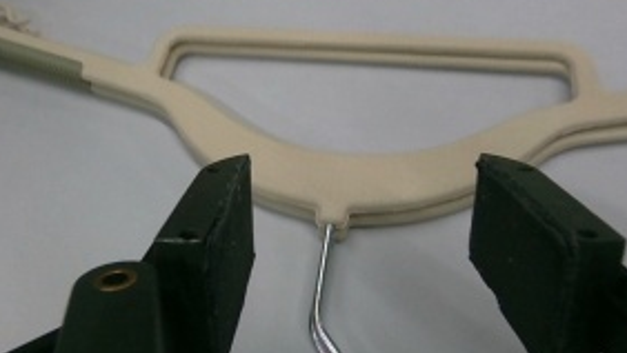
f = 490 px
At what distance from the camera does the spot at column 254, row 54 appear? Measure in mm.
Roughly 185 mm from the viewpoint.
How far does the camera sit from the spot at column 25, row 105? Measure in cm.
Around 18.8 cm.
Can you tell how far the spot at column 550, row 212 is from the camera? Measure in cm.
The camera is 7.6 cm from the spot at column 550, row 212.
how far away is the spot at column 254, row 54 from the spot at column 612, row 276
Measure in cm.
That's roughly 14.7 cm.
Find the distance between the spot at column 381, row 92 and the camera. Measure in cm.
16.9 cm from the camera.
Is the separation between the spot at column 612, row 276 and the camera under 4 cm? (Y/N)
N
